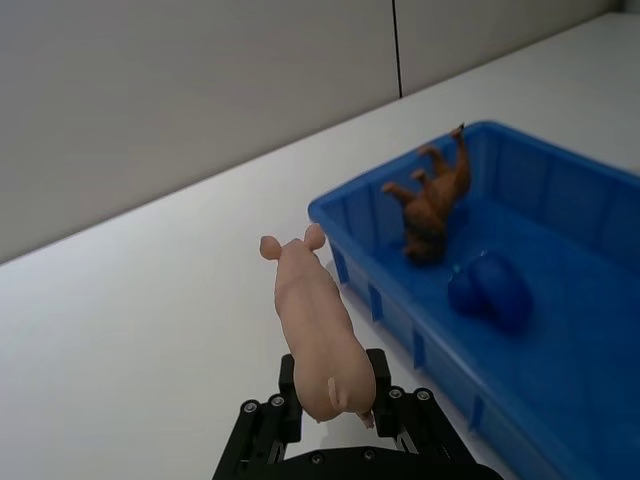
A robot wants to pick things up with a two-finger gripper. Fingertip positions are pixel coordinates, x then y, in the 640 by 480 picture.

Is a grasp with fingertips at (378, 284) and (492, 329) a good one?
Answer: No

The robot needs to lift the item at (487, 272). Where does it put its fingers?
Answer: [[460, 335], [525, 269]]

